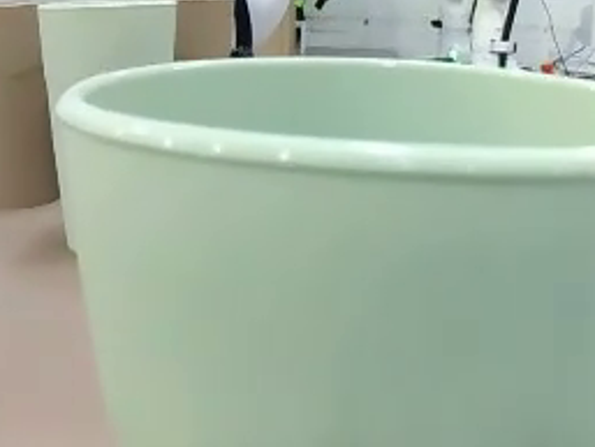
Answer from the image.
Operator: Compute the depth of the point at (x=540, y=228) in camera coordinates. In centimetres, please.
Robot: 6.0cm
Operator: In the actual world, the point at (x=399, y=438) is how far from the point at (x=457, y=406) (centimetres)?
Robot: 0.6cm
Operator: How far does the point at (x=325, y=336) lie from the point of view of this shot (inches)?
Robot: 2.5in
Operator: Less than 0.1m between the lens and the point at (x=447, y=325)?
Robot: Yep
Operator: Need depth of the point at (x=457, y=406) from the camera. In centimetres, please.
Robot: 6.5cm
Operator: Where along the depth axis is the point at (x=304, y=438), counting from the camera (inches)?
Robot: 2.7in
